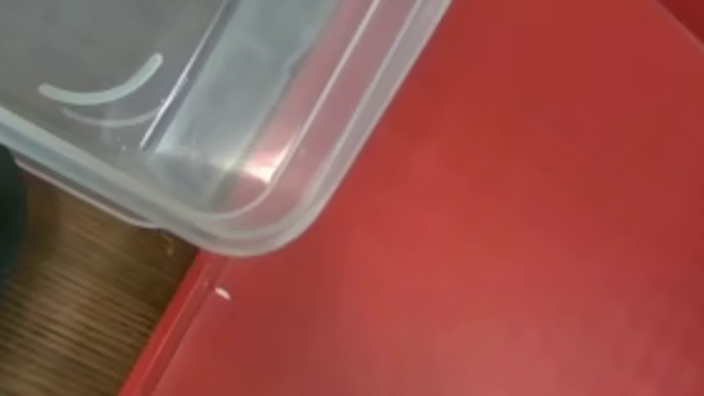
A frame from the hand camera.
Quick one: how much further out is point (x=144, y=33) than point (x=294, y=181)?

7.3 centimeters

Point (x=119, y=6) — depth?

23.5 centimeters

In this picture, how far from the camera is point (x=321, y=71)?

25.8 centimeters

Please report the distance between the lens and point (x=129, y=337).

25.4 centimeters

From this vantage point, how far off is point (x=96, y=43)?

23.3 centimeters

